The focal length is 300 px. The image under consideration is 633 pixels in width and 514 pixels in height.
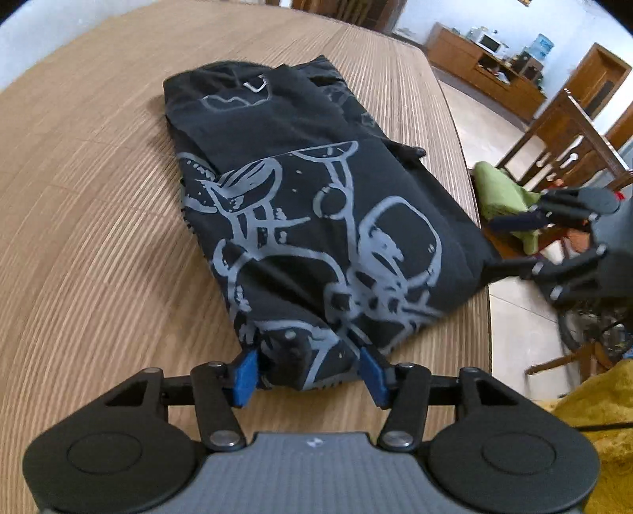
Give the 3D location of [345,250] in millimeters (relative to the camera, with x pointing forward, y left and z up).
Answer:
(160, -17, 14)

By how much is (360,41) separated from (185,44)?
39.0cm

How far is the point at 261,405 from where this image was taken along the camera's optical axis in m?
0.155

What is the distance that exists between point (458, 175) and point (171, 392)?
368 mm

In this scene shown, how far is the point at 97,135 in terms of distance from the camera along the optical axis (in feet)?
0.699

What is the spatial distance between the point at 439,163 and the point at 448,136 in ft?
0.313

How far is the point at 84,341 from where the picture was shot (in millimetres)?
140

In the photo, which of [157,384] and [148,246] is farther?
[148,246]

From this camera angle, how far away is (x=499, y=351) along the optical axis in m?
1.118

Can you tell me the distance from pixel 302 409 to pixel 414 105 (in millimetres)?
446

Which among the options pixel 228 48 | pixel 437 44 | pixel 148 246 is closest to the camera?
pixel 148 246

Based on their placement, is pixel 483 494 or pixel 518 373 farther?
pixel 518 373

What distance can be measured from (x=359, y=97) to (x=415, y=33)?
12.659 ft

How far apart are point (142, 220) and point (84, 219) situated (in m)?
0.053

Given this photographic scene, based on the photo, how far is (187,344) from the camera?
0.524 ft

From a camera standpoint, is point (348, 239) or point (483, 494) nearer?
point (483, 494)

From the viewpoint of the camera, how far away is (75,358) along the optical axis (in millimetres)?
133

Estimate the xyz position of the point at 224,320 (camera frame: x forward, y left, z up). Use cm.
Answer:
(17.3, 5.5, -2.7)

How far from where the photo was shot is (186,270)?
180 mm

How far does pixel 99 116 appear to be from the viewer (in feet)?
0.742

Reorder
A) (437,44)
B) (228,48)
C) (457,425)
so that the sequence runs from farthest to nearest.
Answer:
(437,44) → (228,48) → (457,425)

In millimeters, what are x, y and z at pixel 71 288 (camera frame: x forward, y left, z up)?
(150, 165, -9)

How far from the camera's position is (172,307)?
16.7 cm
